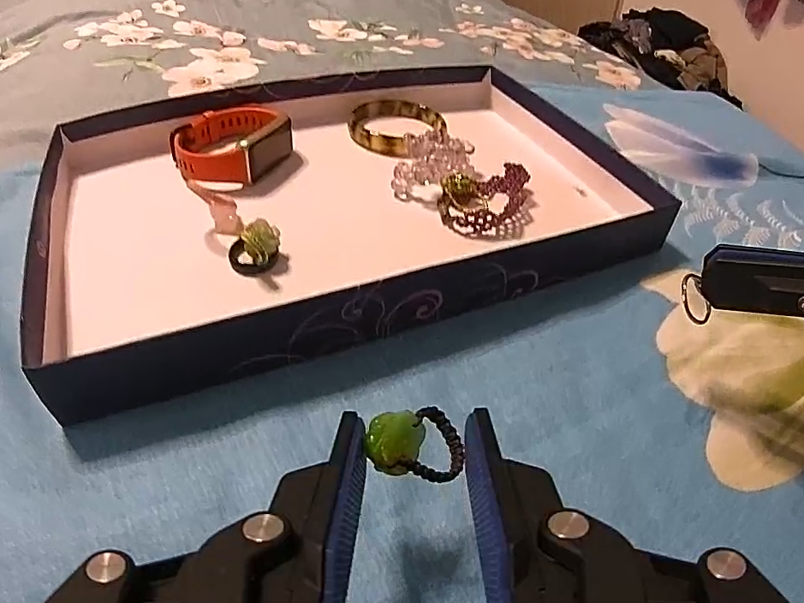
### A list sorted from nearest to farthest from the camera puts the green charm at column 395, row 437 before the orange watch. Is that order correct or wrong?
Correct

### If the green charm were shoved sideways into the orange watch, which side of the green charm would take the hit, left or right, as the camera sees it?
Left

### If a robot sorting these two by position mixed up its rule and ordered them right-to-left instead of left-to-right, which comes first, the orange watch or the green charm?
The green charm

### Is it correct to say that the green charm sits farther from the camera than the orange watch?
No

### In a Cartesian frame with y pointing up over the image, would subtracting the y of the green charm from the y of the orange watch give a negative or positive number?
Positive

